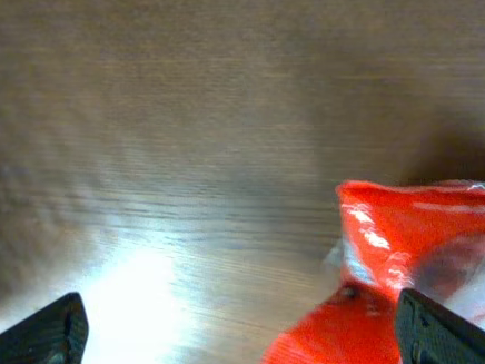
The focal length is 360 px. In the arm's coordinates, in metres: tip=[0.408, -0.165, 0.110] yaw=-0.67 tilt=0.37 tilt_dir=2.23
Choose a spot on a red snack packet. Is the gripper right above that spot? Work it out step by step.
Red snack packet: at (441, 239)
Going straight down, the gripper lands at: (317, 174)
Offset right in the picture ≈ 0.055 m
Offset up in the picture ≈ 0.000 m
Picture right, in the arm's axes = (cos(yaw), sin(yaw)) = (cos(-0.67), sin(-0.67)) = (0.784, -0.621)
Picture up, in the arm's axes = (-sin(yaw), cos(yaw)) = (0.621, 0.784)
Move = offset right × picture right + offset up × picture up = 0.055 × (0.784, -0.621) + 0.000 × (0.621, 0.784) = (0.043, -0.034) m
New position = tip + move = (0.408, -0.165) + (0.043, -0.034) = (0.451, -0.199) m
Distance to move = √(0.043² + (-0.034)²) = 0.055 m
Lined up (within 0.02 m)? 0.055 ≥ 0.02, so no
